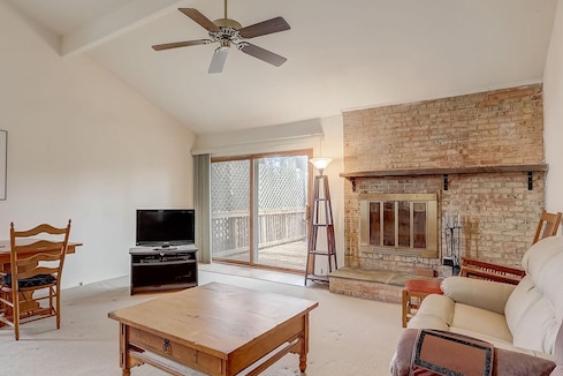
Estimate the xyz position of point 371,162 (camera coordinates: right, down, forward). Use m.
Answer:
(1.18, -0.34, 4.79)

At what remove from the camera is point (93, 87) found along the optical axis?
4.79m

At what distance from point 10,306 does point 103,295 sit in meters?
1.11

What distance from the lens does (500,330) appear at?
6.89 feet

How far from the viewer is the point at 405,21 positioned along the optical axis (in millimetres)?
3371

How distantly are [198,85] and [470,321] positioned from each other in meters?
4.22

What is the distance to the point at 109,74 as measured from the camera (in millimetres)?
4998

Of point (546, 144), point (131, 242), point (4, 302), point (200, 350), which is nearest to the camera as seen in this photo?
point (200, 350)

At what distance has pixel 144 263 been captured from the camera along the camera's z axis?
4.30 meters

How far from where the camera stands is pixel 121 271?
16.7 feet

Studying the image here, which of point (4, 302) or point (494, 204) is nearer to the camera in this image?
point (4, 302)

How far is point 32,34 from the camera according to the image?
13.6 feet

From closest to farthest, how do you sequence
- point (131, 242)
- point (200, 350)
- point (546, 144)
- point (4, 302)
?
point (200, 350) < point (4, 302) < point (546, 144) < point (131, 242)

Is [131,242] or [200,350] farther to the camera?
[131,242]

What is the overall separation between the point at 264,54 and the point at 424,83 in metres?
2.16

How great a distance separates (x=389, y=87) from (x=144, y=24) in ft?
9.58

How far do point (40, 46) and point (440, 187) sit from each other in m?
5.19

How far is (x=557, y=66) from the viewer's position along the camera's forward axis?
3089 millimetres

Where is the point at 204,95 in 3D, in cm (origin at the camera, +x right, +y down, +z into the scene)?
(-114, -135, 512)

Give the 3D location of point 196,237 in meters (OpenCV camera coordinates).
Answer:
(-1.55, 0.88, 6.22)

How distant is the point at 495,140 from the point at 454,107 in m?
0.58

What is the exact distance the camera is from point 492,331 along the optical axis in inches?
81.1
